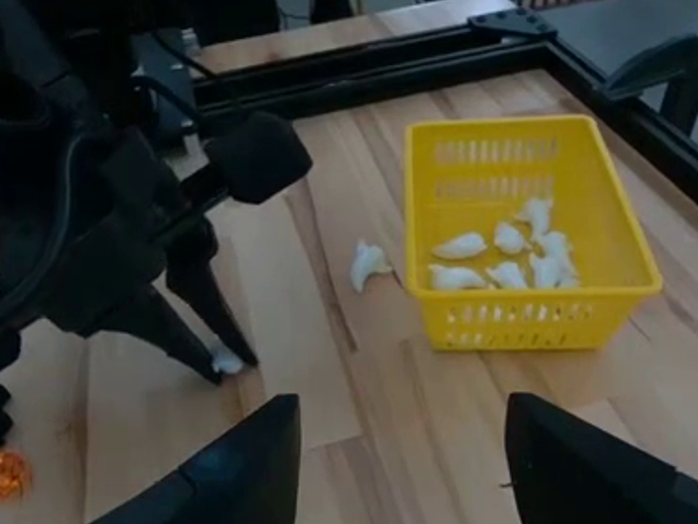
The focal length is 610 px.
Which ways, and how much each, should the gripper shift so its fingertips land on the yellow bin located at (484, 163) (cm)?
Answer:
7.8 right, 1.0 up and 29.7 forward
